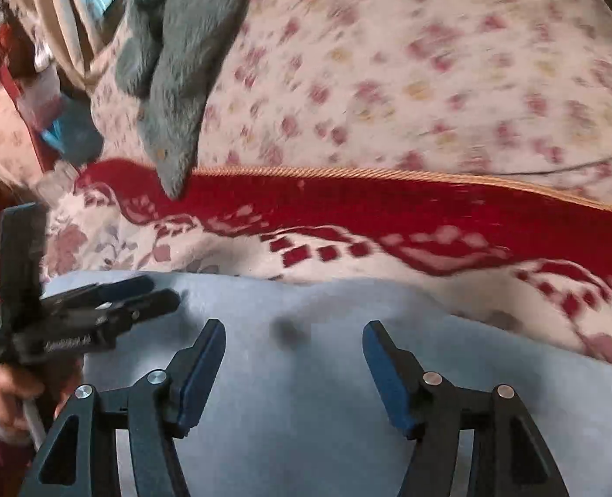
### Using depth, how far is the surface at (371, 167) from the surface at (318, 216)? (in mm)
~88 millimetres

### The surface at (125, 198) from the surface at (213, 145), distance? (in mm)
Estimated: 263 millimetres.

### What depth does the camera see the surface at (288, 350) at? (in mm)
155 millimetres, roughly.

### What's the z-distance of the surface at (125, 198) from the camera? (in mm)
That's 478 millimetres.

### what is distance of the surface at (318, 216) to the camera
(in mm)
Roughly 321 millimetres.

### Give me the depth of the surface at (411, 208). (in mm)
274 millimetres, roughly.

